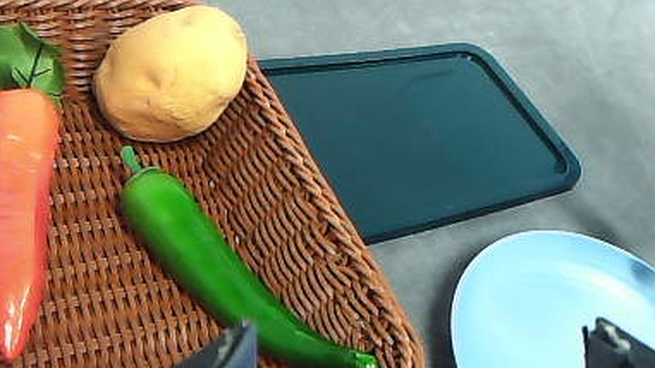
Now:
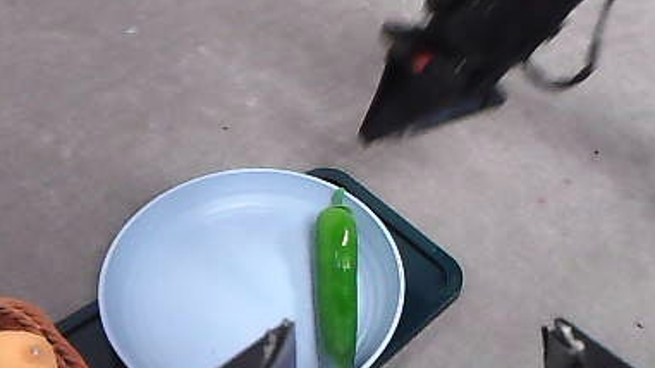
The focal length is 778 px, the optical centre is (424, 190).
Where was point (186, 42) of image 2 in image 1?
out of view
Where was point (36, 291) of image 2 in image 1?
hidden
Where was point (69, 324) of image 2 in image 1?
hidden
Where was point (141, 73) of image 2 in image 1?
out of view
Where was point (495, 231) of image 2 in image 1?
[614, 155]
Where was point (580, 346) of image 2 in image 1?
on the gripper
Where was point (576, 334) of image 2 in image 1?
on the gripper
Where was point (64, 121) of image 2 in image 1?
out of view
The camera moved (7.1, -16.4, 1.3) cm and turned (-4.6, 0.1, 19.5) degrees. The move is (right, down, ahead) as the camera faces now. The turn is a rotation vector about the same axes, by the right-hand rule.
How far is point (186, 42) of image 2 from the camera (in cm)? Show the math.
Same point in image 1: out of view, so can't triangulate
Depth by eye: about 74.0 cm
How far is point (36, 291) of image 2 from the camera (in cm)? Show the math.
Same point in image 1: hidden, so can't triangulate
Depth by eye: about 53.5 cm
